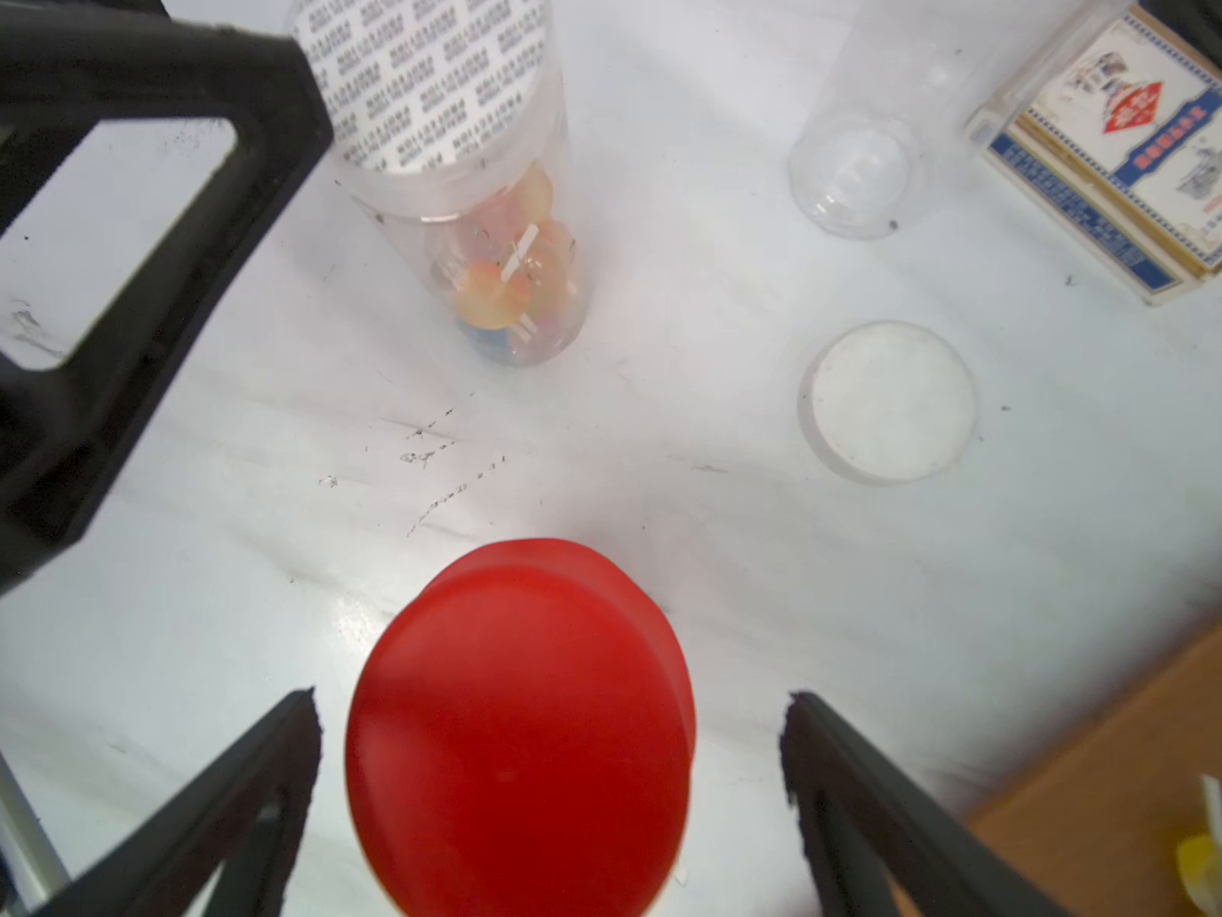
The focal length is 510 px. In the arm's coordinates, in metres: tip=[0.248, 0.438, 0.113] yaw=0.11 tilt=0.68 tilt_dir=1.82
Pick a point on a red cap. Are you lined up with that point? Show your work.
Red cap: pixel (519, 746)
Going straight down, the gripper lands at: (554, 731)
Gap right in the picture ~ -0.005 m
Gap up in the picture ~ 0.000 m
Picture right, in the arm's axes = (cos(yaw), sin(yaw)) = (cos(0.11), sin(0.11)) = (0.994, 0.110)
Picture up, in the arm's axes = (-sin(yaw), cos(yaw)) = (-0.110, 0.994)
Move = gap right * picture right + gap up * picture up = -0.005 * (0.994, 0.110) + 0.000 * (-0.110, 0.994) = (-0.005, -0.001) m
New position = tip + move = (0.248, 0.438) + (-0.005, -0.001) = (0.243, 0.437) m
Distance to move = sqrt((-0.005)**2 + (-0.001)**2) = 0.005 m
Lined up (within 0.02 m)? 0.005 < 0.02, so yes
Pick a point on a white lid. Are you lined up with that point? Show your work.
White lid: pixel (890, 400)
Going straight down, the gripper lands at: (554, 731)
Gap right in the picture ~ 0.111 m
Gap up in the picture ~ 0.081 m
Picture right, in the arm's axes = (cos(yaw), sin(yaw)) = (cos(0.11), sin(0.11)) = (0.994, 0.110)
Picture up, in the arm's axes = (-sin(yaw), cos(yaw)) = (-0.110, 0.994)
Move = gap right * picture right + gap up * picture up = 0.111 * (0.994, 0.110) + 0.081 * (-0.110, 0.994) = (0.101, 0.093) m
New position = tip + move = (0.248, 0.438) + (0.101, 0.093) = (0.349, 0.531) m
Distance to move = sqrt(0.101**2 + 0.093**2) = 0.137 m
Lined up (within 0.02 m)? 0.137 >= 0.02, so no
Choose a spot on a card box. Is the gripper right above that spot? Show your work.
Card box: pixel (1135, 136)
Going straight down, the gripper lands at: (554, 731)
Gap right in the picture ~ 0.196 m
Gap up in the picture ~ 0.165 m
Picture right, in the arm's axes = (cos(yaw), sin(yaw)) = (cos(0.11), sin(0.11)) = (0.994, 0.110)
Picture up, in the arm's axes = (-sin(yaw), cos(yaw)) = (-0.110, 0.994)
Move = gap right * picture right + gap up * picture up = 0.196 * (0.994, 0.110) + 0.165 * (-0.110, 0.994) = (0.177, 0.186) m
New position = tip + move = (0.248, 0.438) + (0.177, 0.186) = (0.425, 0.624) m
Distance to move = sqrt(0.177**2 + 0.186**2) = 0.257 m
Lined up (within 0.02 m)? 0.257 >= 0.02, so no
